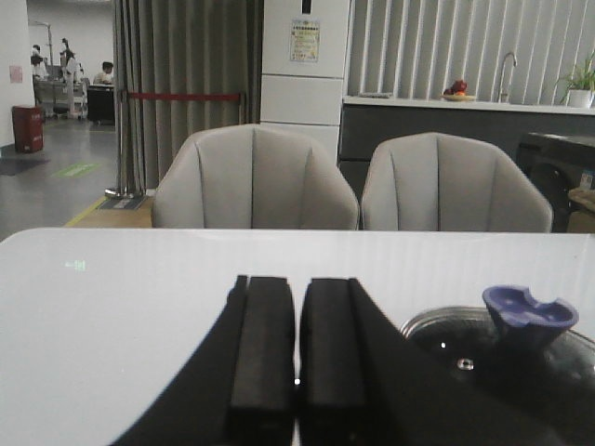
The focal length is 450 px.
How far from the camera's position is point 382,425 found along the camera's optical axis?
6.8 cm

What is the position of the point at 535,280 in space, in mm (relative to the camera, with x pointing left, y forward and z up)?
(-373, 722, -122)

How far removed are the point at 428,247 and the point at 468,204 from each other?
1.442 feet

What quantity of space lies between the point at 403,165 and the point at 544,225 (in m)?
0.36

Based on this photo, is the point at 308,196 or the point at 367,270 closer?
the point at 367,270

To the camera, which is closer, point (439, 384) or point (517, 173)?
point (439, 384)

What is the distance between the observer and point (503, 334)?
0.32m

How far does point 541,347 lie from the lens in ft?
1.02

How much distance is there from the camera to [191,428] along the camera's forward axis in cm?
6.1

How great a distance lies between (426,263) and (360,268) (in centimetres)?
12.3

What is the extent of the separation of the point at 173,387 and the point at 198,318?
1.660ft

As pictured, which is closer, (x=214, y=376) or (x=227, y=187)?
(x=214, y=376)

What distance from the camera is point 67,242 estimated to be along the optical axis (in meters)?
0.75

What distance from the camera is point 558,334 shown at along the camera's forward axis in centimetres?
30.3

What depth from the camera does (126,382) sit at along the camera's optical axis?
43.1 centimetres

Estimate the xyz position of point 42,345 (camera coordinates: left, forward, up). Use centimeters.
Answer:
(26.8, 48.2, -15.0)

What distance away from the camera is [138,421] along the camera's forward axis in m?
0.06

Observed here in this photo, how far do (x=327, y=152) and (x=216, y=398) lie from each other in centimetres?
113.9

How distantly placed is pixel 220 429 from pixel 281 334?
2.9 cm

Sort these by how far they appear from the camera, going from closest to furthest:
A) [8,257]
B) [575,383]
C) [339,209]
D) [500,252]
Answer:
[575,383] < [8,257] < [500,252] < [339,209]

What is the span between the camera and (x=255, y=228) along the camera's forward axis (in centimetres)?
118.8

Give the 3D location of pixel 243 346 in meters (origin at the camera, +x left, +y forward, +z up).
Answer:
(0.010, 0.085, -0.027)

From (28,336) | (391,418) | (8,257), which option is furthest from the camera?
(8,257)
